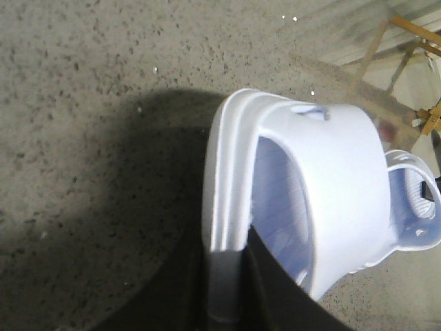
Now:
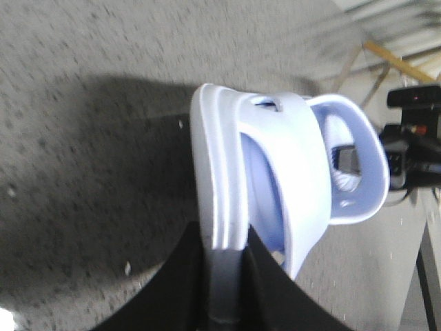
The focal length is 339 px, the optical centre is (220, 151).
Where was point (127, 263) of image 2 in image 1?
hidden
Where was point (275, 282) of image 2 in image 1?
on the gripper
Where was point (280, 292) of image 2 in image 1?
on the gripper
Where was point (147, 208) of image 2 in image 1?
hidden
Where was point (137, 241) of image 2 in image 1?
hidden
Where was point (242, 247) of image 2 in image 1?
moved
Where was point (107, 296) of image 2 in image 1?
hidden
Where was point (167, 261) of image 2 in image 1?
on the gripper
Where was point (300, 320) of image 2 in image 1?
on the gripper
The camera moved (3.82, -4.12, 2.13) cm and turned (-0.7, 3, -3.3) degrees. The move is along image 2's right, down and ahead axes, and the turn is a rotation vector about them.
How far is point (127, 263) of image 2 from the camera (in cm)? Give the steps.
Match in image 1: hidden, so can't triangulate
Depth by eye ≈ 17.7 cm
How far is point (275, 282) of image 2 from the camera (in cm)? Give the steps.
Match in image 1: it moves with the camera, so can't triangulate
Depth by eye ≈ 7.9 cm
